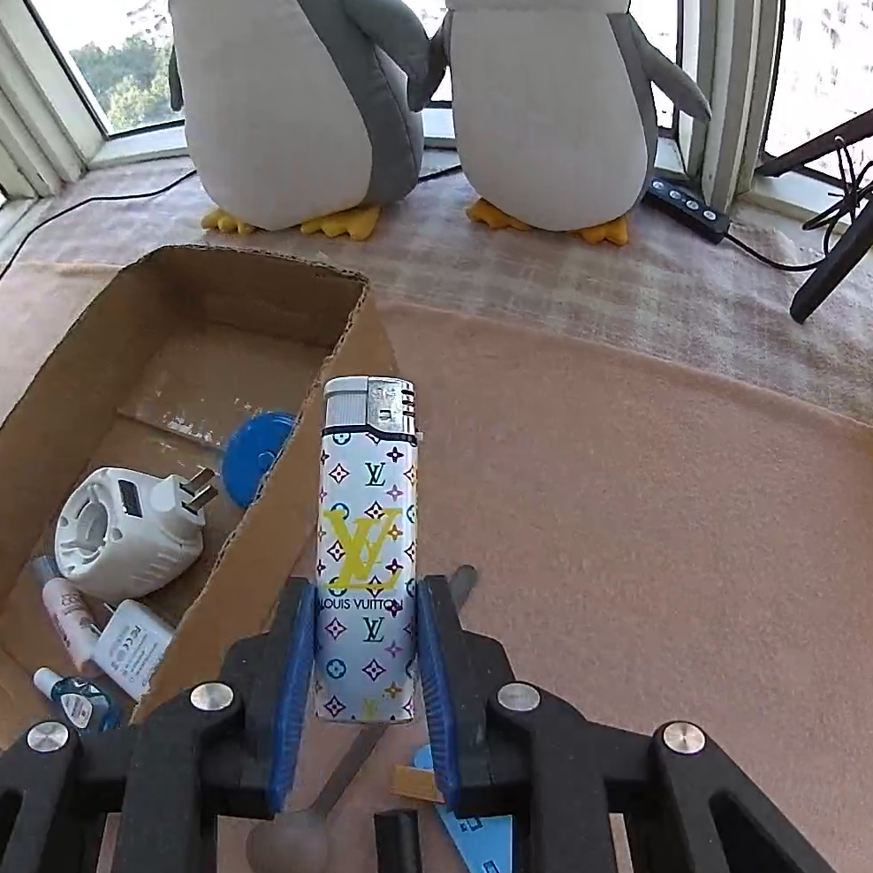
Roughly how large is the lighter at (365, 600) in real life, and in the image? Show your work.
Actual size ≈ 7.9 cm
Edge pixels: (364, 722), (369, 377)
Size in the image = √((369 - 364)² + (722 - 377)²) = 345 px
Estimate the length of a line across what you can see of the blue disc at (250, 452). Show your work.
Actual size ≈ 4.4 cm
Edge pixels: (228, 494), (273, 412)
Size in the image = √((273 - 228)² + (494 - 412)²) = 94 px
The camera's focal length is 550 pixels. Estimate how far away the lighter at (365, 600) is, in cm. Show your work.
Distance = focal length · actual size / size in the image = 550 · 7.9 / 345 = 12.6 cm
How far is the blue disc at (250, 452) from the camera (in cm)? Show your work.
Distance = focal length · actual size / size in the image = 550 · 4.4 / 94 = 25.7 cm
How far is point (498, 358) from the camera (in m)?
0.27
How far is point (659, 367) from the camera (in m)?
0.24
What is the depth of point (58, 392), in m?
0.28
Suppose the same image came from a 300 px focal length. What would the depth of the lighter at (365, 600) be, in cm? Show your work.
Distance = focal length · actual size / size in the image = 300 · 7.9 / 345 = 6.9 cm
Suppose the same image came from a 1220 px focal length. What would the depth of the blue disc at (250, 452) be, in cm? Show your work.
Distance = focal length · actual size / size in the image = 1220 · 4.4 / 94 = 57.1 cm
